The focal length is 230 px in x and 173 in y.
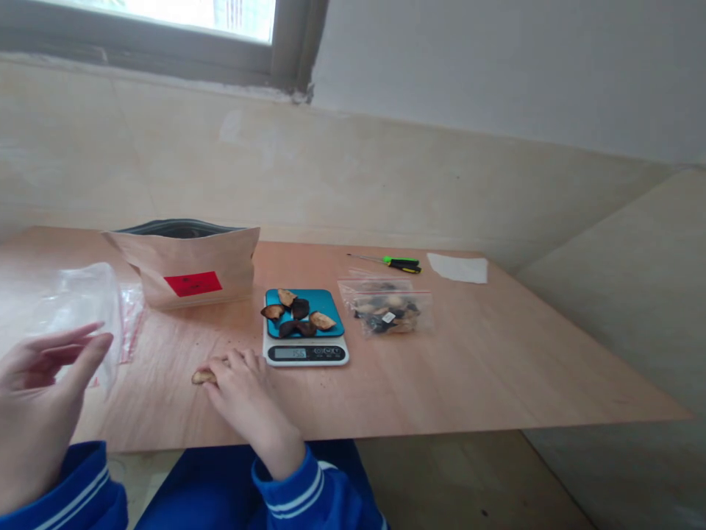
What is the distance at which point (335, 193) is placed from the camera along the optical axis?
55.1 centimetres

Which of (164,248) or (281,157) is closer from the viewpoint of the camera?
(164,248)

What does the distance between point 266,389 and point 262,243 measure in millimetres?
474

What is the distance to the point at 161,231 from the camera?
22.9 cm

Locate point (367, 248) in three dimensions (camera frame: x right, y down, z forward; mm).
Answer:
(37, -62, 714)

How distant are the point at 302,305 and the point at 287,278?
0.134 m

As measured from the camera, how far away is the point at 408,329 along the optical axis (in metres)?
0.459

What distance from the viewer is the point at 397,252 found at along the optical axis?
74.8 centimetres

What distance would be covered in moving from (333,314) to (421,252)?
463 mm

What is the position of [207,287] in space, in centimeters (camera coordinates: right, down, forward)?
(-21.5, 4.6, 31.1)

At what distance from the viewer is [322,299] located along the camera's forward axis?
439 millimetres

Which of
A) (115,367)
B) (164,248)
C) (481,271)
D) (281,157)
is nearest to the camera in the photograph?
(164,248)

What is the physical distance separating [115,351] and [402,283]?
0.532m

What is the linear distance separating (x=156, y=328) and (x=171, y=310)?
4.3 centimetres

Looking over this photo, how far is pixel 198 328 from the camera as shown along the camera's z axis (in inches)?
13.17

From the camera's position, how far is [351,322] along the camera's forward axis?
17.53 inches

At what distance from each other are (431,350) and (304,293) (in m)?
0.257

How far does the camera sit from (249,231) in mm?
273

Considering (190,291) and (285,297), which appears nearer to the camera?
(190,291)

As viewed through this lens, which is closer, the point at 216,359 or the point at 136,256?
the point at 136,256

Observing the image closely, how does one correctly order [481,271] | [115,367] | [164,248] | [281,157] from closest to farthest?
[164,248] → [115,367] → [281,157] → [481,271]

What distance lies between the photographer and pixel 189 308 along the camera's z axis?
13.89 inches

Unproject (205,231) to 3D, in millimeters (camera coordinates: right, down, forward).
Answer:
(-184, -58, 262)
